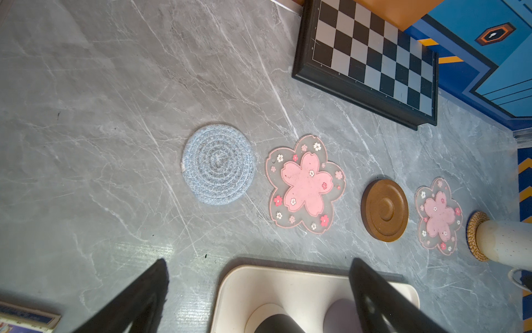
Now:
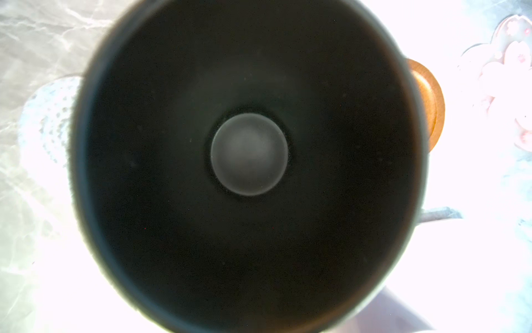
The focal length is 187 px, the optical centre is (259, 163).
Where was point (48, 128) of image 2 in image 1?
[203, 149]
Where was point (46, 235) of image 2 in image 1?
[170, 218]
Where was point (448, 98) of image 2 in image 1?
[409, 210]
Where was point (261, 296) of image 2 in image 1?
moved
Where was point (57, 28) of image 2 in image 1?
[228, 96]
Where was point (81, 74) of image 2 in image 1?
[231, 125]
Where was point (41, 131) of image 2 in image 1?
[198, 149]
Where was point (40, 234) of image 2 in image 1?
[166, 216]
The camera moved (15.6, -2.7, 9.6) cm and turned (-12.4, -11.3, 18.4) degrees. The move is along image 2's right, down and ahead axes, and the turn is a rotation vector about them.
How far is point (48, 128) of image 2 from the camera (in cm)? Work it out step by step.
Same point in image 1: (203, 149)
Lens distortion: small
With the camera's turn undone = (203, 149) rotated by (12.4, 11.3, -18.4) degrees = (232, 122)
Shift in x = 232 - 48 = 184 px
Pixels from centre = 232 - 259 = -27 px
Depth = (focal length * move right - pixels from centre * move ahead) / shift = (187 * 15.6 - (-27) * 9.6) / 184 = (2917.2 - (-259.2)) / 184 = 3176.4 / 184 = 17.3 cm
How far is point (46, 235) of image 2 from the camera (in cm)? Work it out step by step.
Same point in image 1: (170, 218)
Lens distortion: small
With the camera's turn undone = (170, 218) rotated by (12.4, 11.3, -18.4) degrees = (228, 191)
Shift in x = 228 - 46 = 182 px
Pixels from centre = 228 - 259 = -31 px
Depth = (focal length * move right - pixels from centre * move ahead) / shift = (187 * 15.6 - (-31) * 9.6) / 182 = (2917.2 - (-297.6)) / 182 = 3214.8 / 182 = 17.7 cm
